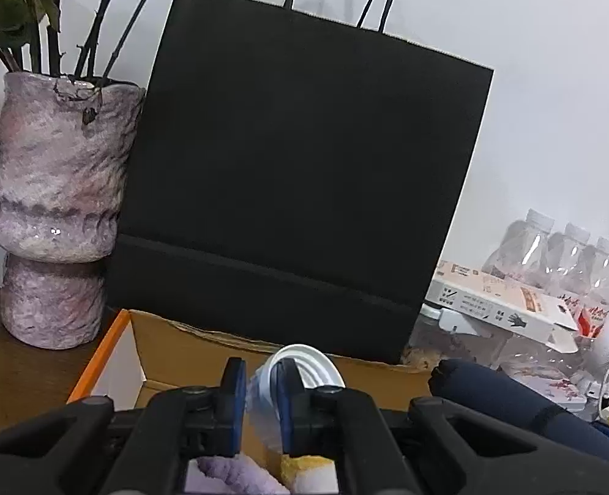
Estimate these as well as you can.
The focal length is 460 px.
> What's farther from the viewpoint: point (385, 320) or point (472, 204)?
Point (472, 204).
> distance from camera to point (578, 371) in inches?
19.9in.
> Distance of point (385, 320) relative to point (205, 340) in inches?
5.8in.
